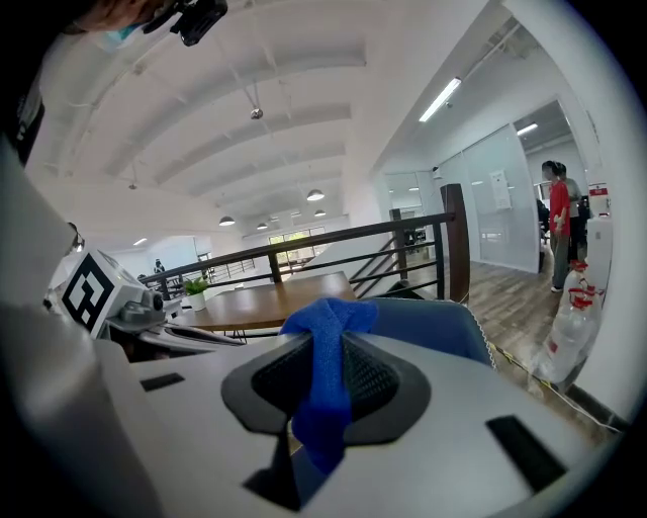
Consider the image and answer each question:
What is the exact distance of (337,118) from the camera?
2.757m

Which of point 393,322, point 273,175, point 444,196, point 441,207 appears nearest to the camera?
point 393,322

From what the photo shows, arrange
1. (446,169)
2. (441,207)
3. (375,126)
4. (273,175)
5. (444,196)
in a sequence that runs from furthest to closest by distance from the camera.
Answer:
(273,175), (441,207), (446,169), (375,126), (444,196)

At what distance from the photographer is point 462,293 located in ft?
3.988

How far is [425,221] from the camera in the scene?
1.115 m

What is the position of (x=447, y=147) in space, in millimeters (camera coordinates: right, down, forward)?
(2630, -2421, 2344)

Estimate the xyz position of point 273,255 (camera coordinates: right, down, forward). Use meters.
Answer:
(-0.409, -0.025, 1.154)

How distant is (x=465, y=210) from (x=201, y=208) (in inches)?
278.63

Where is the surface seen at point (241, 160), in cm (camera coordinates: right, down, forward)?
(-232.1, -269.2, 344.3)

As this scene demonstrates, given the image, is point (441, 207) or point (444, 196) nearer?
point (444, 196)

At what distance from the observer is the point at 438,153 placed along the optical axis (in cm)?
266.6

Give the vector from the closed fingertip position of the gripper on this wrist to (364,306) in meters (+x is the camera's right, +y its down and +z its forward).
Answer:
(0.037, -0.015, 0.010)

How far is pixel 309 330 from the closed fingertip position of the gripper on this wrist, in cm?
1.0

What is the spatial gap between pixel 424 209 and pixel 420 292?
8.733ft

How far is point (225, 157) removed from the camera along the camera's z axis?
123.11 inches

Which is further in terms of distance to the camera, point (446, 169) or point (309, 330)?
point (446, 169)

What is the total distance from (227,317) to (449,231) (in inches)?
70.49

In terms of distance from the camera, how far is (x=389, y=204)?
336.6cm

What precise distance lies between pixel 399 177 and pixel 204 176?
551.7cm

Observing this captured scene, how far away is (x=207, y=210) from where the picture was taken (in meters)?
4.913

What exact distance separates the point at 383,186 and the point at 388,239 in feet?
5.182

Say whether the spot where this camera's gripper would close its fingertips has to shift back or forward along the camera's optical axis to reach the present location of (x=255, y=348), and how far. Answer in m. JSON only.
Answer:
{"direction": "back", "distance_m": 0.035}

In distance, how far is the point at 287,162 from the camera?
3972 millimetres

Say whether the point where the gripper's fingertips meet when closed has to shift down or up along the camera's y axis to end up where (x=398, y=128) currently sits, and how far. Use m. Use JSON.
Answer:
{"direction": "up", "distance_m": 1.649}

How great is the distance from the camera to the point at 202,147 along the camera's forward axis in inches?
100.21

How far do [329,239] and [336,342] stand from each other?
41.39 inches
